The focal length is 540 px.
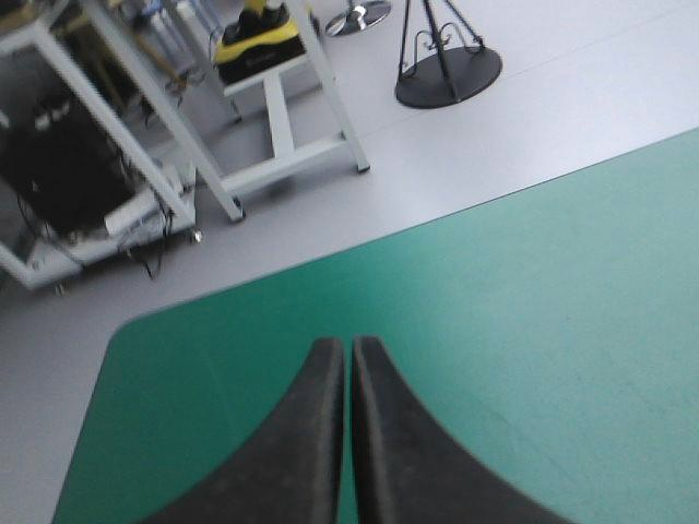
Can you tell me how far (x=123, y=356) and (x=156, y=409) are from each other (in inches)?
4.40

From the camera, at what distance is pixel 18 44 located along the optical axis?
220.8cm

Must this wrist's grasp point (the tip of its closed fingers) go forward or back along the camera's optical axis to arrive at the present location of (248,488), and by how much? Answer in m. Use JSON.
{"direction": "back", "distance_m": 0.055}

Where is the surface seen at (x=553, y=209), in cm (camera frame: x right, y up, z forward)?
(21.9, 2.8, 57.2)

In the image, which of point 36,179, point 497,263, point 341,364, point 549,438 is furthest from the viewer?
point 36,179

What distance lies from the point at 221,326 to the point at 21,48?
7.173ft

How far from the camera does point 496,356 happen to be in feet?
1.529

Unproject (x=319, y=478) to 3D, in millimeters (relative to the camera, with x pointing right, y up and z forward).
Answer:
(-3, -30, 67)

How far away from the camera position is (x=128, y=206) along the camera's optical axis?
2.819 meters

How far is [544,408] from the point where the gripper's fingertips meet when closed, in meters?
0.349

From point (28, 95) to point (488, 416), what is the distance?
2.978 m

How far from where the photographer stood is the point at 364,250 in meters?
0.628

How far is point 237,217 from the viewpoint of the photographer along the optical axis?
2.824m

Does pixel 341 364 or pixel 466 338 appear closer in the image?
pixel 341 364

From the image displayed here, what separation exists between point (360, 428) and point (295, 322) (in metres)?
0.495

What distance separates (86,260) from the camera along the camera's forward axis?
287.6 centimetres

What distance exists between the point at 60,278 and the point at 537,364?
9.940 ft

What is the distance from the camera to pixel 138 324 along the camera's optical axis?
673 mm

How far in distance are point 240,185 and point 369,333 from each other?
242.8 cm

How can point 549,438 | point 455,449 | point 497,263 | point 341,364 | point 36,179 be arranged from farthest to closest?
point 36,179, point 497,263, point 549,438, point 341,364, point 455,449

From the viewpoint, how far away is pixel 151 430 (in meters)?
0.540

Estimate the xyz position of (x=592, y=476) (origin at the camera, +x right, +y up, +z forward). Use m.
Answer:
(0.169, -0.165, 0.373)

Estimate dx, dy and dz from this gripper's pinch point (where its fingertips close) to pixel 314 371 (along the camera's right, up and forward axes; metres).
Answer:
(-0.007, 0.007, -0.021)

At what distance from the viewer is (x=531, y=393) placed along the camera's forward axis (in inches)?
16.96

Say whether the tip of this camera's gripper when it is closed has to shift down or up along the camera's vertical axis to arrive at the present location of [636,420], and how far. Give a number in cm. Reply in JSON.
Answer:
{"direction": "down", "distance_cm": 10.1}

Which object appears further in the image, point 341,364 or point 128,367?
point 128,367

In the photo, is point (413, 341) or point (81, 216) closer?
point (413, 341)
